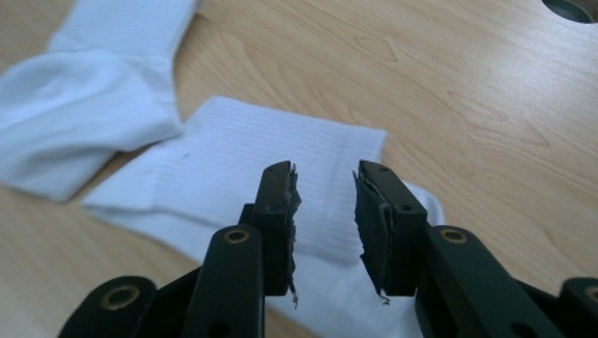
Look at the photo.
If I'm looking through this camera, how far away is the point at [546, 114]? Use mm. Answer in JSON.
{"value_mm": 179}
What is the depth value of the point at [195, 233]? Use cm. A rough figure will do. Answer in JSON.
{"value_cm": 14}
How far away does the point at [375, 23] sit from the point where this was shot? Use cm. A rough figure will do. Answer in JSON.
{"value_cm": 21}
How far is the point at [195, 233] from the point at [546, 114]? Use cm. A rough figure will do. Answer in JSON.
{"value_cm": 21}
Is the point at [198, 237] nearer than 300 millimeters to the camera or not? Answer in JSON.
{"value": true}
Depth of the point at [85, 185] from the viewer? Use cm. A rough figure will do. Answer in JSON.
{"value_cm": 16}
